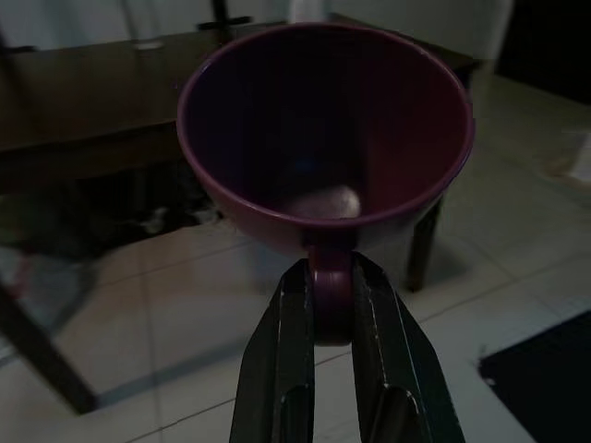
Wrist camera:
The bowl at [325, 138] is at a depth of 15 cm.
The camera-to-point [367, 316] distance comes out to 8 cm.
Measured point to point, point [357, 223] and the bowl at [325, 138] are 7 cm apart.
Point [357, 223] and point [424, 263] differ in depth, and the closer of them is point [357, 223].
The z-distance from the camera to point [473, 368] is 91 cm.
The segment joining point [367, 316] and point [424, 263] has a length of 101 cm.
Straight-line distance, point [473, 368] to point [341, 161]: 93 cm.
